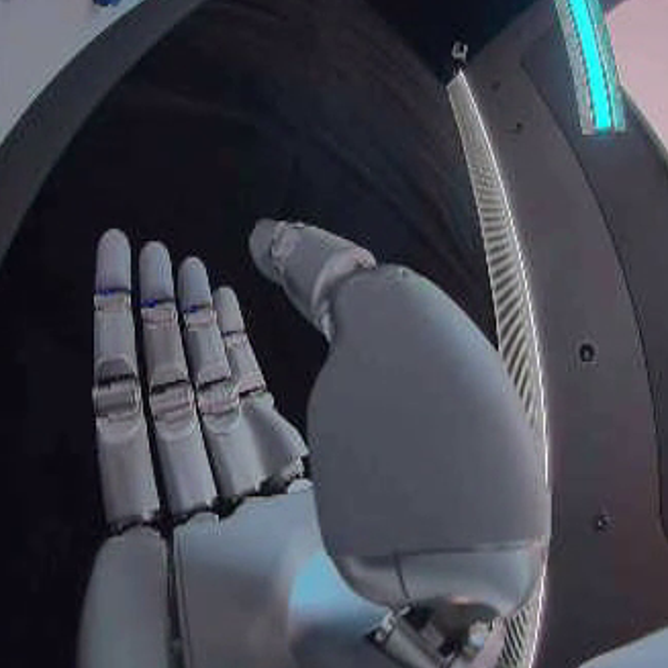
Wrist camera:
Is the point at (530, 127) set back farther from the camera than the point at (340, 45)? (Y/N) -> Y
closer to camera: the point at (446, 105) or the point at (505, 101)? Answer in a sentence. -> The point at (505, 101) is the nearer one.
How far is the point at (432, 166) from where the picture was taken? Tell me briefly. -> Looks like 1.57 metres.
